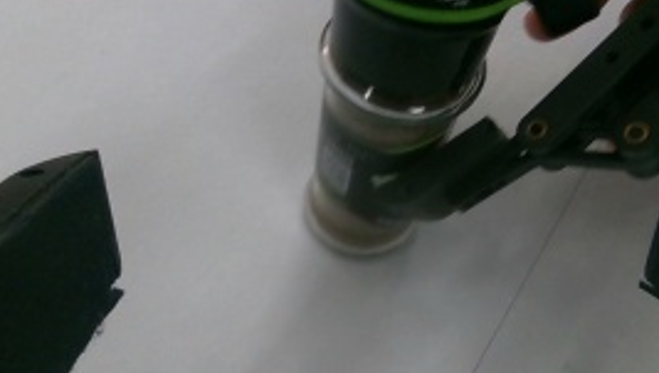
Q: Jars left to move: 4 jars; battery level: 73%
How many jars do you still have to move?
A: I still have 4 jars to move.
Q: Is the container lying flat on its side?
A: No, it's standing upright.
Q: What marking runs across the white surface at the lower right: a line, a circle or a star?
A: Line
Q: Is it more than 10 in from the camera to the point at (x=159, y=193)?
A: No.
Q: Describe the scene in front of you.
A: A clear cylindrical container with a dark label and a black and green top stands on a white surface. A dark jointed arm reaches in from the right and touches or overlaps it, and fingertips are visible near the top right. Dark gripper parts show at the left and right edges, and the image is somewhat blurry.
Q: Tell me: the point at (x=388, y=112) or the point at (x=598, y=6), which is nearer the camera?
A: The point at (x=388, y=112).
